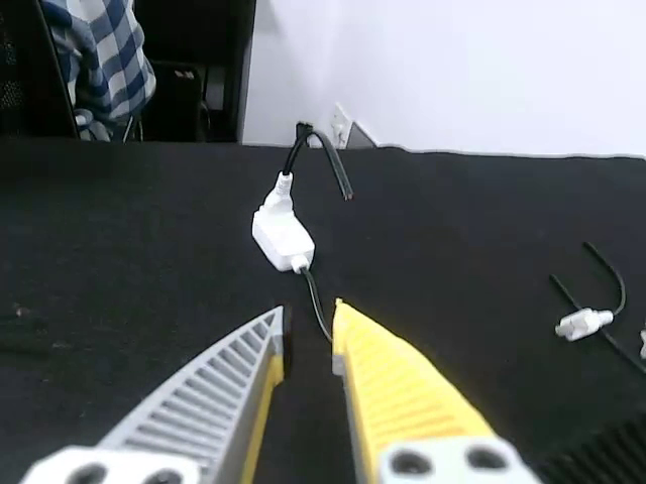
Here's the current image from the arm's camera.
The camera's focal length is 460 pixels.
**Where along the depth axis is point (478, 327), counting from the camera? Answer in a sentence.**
The distance from the camera to point (478, 327) comes out to 31.3cm.

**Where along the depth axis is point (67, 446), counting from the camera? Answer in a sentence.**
The distance from the camera to point (67, 446) comes out to 20.3cm.

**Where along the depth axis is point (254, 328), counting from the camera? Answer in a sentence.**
The distance from the camera to point (254, 328) comes out to 11.4cm.

